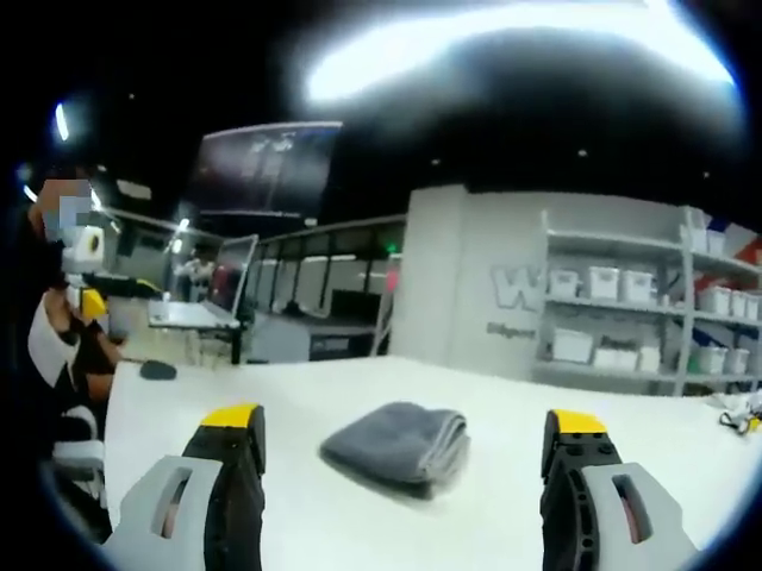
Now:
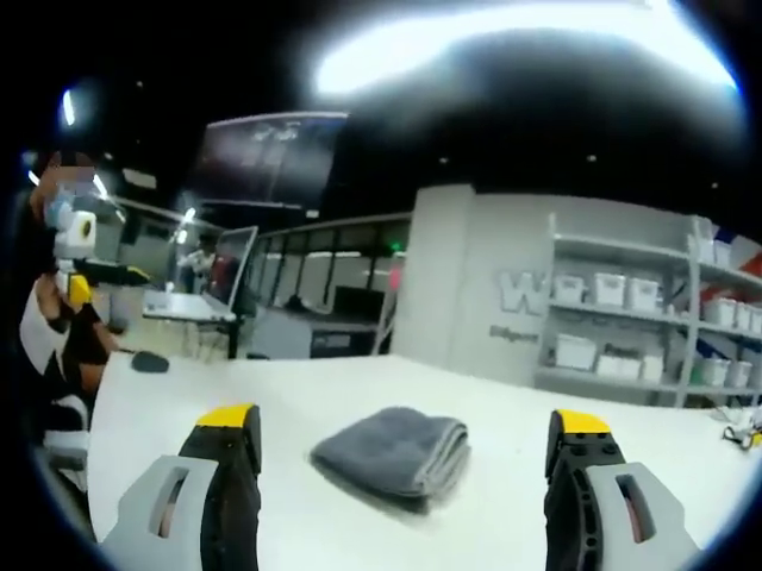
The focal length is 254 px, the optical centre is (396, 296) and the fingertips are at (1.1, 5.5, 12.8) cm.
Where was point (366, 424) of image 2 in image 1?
[371, 418]
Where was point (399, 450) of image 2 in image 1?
[403, 440]
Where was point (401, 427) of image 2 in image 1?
[404, 420]
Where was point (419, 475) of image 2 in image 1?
[422, 462]
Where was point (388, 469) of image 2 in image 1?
[394, 458]
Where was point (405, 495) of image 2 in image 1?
[409, 480]
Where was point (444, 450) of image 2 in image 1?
[445, 439]
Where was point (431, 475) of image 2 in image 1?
[434, 461]
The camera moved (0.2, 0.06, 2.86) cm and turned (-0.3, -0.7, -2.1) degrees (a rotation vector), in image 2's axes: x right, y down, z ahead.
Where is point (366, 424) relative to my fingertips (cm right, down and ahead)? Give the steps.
Same point in image 1: (371, 418)
Lens distortion: small
Without the rotation = (371, 418) rotated by (0.3, 0.7, 2.1) degrees = (370, 415)
Disparity in y = 415 - 424 = -9 px, too small to triangulate
Estimated depth ≈ 34.9 cm
Right of the camera ≈ -4.6 cm
Down from the camera ≈ 19.3 cm
From the fingertips = (right, down, depth) - fingertips = (-4.6, 19.3, 34.9) - (1.1, 5.5, 12.8) = (-5.7, 13.8, 22.1) cm
Would closing now pinch that exact spot? no
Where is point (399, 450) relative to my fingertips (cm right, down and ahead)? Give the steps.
Same point in image 1: (403, 440)
Lens distortion: too large to triangulate
Estimated depth ≈ 28.4 cm
Right of the camera ≈ 0.4 cm
Down from the camera ≈ 19.8 cm
From the fingertips = (right, down, depth) - fingertips = (0.4, 19.8, 28.4) - (1.1, 5.5, 12.8) = (-0.7, 14.3, 15.6) cm
Would closing now pinch that exact spot? no
